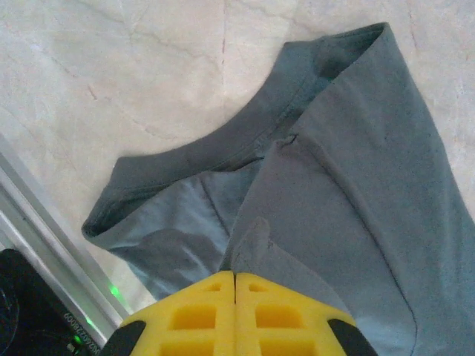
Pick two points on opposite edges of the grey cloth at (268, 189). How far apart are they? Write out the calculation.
Actual size ~ 27.7 cm
Opposite edges: (105, 189), (457, 189)
Size in the image = 457 - 105 = 352 px
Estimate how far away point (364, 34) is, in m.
0.210
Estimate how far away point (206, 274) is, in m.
0.236
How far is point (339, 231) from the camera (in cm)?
20.8
